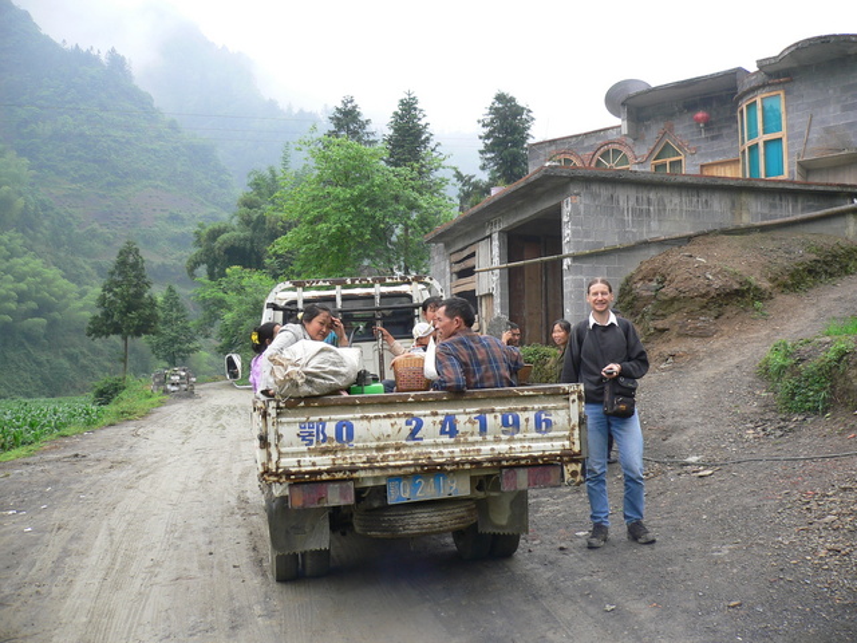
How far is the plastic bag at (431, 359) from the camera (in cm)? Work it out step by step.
Edge pixels: (430, 337), (432, 381)
True size: about 27.8 cm
Apparent size = sqrt((432 - 430)^2 + (381 - 337)^2) = 44 px
Focal length: about 670 px
Distance from the camera = focal length * true size / apparent size = 670 * 27.8 / 44 = 423.3 cm
